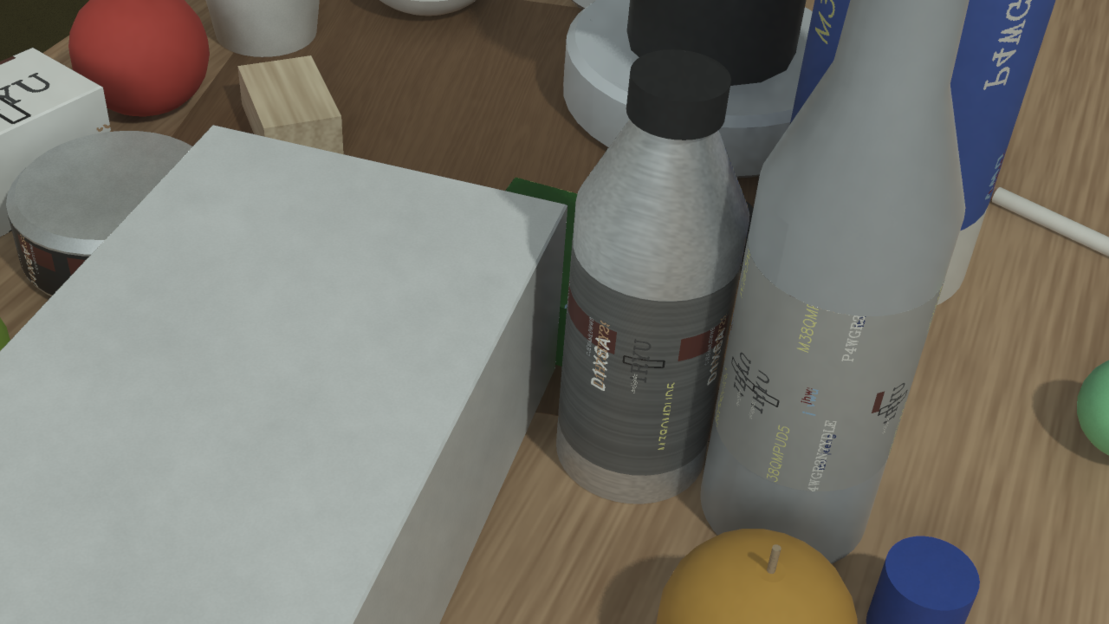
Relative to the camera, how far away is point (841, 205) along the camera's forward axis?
370 mm

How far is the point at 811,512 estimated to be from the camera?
1.451 feet

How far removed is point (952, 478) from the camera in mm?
499

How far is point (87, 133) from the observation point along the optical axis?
58.6 cm

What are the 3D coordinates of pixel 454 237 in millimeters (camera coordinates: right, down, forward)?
(-34, -25, 459)

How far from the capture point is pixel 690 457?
0.474m

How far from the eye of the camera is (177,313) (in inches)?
16.61

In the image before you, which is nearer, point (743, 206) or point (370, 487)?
point (370, 487)

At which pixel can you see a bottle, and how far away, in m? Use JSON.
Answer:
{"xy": [652, 287], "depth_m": 0.415}

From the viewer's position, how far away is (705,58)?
406 millimetres

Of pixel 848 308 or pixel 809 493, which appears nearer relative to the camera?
pixel 848 308

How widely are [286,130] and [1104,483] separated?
37.7cm

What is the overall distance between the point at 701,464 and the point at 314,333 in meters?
0.155

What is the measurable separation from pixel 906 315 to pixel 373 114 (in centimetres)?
34.7

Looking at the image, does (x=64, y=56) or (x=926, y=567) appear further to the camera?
(x=64, y=56)

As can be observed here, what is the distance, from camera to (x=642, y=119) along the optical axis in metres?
0.396

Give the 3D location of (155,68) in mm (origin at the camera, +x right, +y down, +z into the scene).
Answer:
(-183, -111, 615)

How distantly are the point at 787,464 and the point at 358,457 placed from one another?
0.140 m
